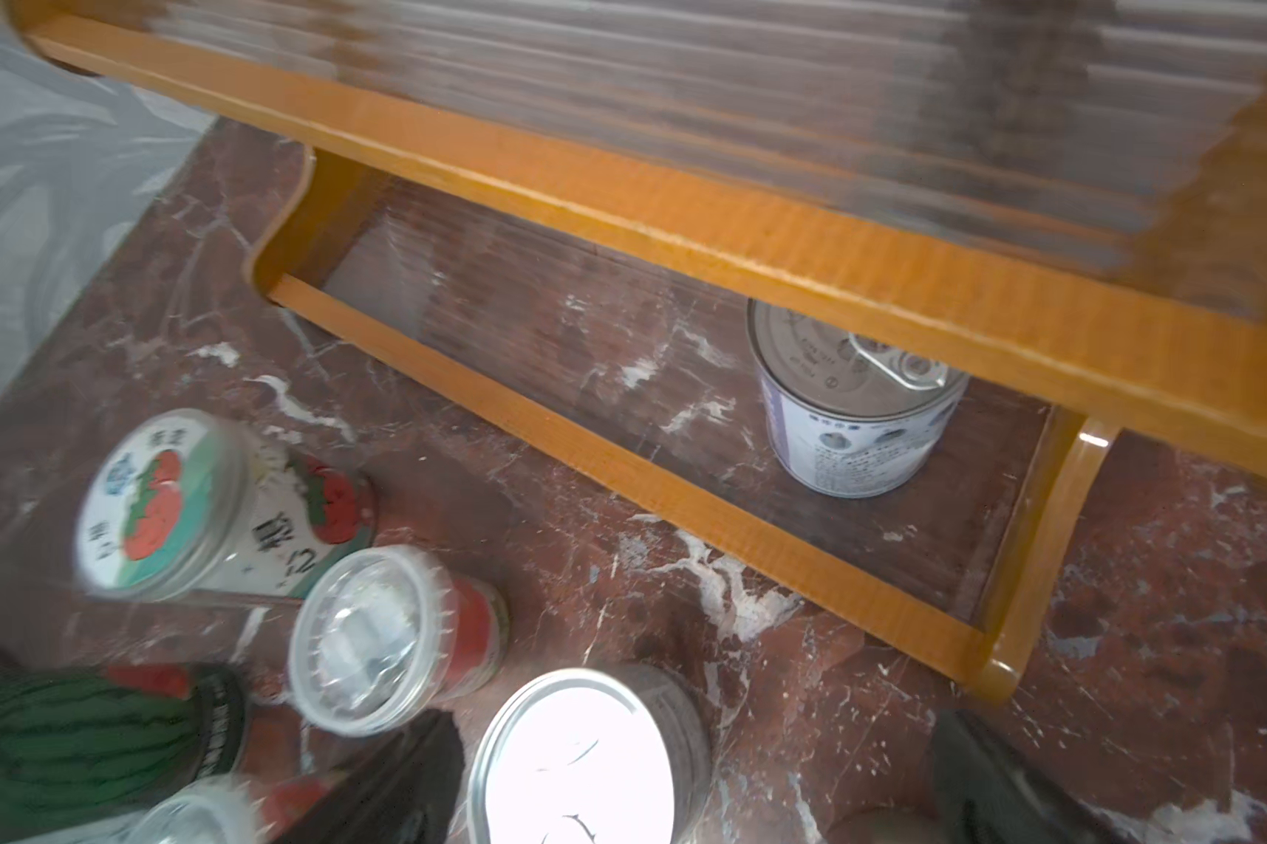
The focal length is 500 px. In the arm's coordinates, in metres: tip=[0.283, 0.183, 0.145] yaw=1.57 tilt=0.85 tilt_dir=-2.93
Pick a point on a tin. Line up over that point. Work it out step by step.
Tin: pixel (859, 401)
Going straight down, the gripper lands at: (770, 686)
Gap right in the image ≈ 0.041 m
Gap up in the image ≈ 0.078 m
Image right, in the arm's axes = (cos(yaw), sin(yaw)) = (cos(1.57), sin(1.57)) = (0.001, 1.000)
Image up, in the arm's axes = (-sin(yaw), cos(yaw)) = (-1.000, 0.001)
Move = gap right × image right + gap up × image up = 0.041 × (0.001, 1.000) + 0.078 × (-1.000, 0.001) = (-0.078, 0.041) m
New position = tip + move = (0.283, 0.183) + (-0.078, 0.041) = (0.205, 0.224) m
Distance to move = √((-0.078)² + 0.041²) = 0.088 m
Lined up already (within 0.02 m)? 0.088 ≥ 0.02, so no
